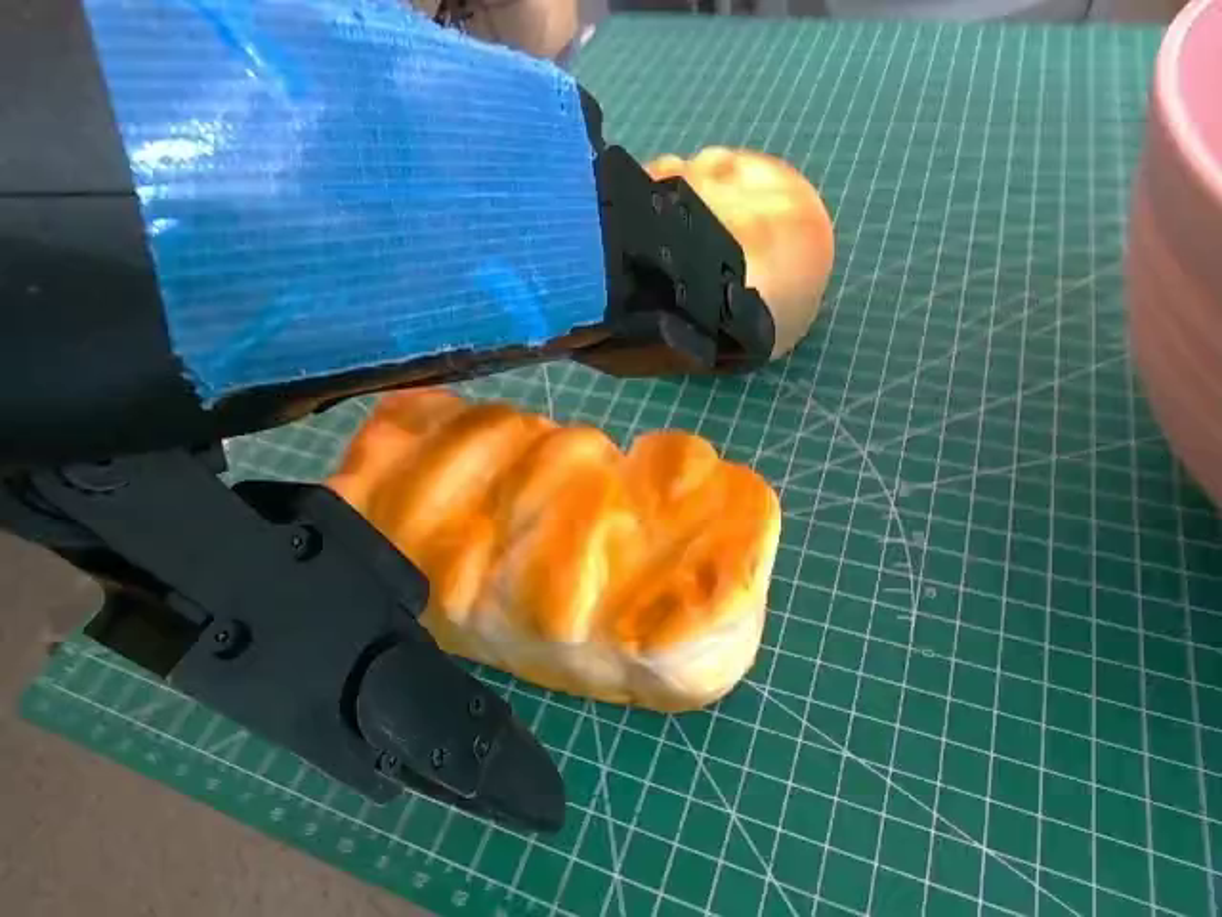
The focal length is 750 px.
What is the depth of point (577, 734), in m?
0.172
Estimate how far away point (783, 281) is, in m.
0.217
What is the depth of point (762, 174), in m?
0.223
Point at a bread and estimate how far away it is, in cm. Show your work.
Pixel: (766, 201)
Edge pixels: (709, 147), (818, 308)
Size in the image = √((818 - 709)² + (308 - 147)²) = 194 px
Actual size ≈ 6.2 cm
Distance from the camera = focal length · actual size / size in the image = 750 · 6.2 / 194 = 24.0 cm
